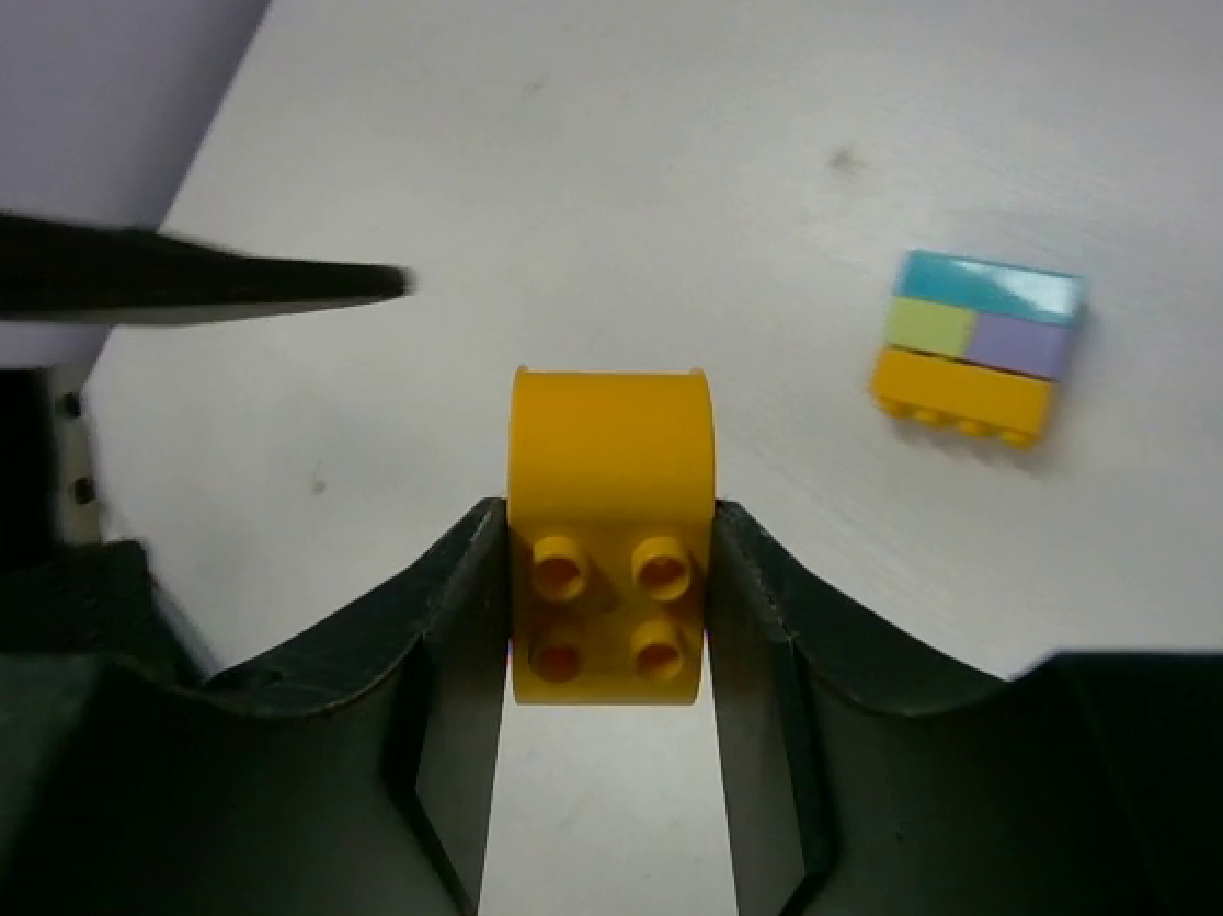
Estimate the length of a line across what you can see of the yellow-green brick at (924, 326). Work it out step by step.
Real size: about 3.1 cm
Endpoints: (888, 319), (972, 336)
Apparent size = sqrt((972 - 888)^2 + (336 - 319)^2) = 86 px
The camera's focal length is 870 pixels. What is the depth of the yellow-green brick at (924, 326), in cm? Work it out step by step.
Depth = focal length * real size / apparent size = 870 * 3.1 / 86 = 31.4 cm
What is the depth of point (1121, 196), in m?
0.328
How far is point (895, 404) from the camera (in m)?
0.334
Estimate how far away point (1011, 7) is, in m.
0.361
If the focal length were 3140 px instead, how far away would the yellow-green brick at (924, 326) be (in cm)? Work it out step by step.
Depth = focal length * real size / apparent size = 3140 * 3.1 / 86 = 113.2 cm
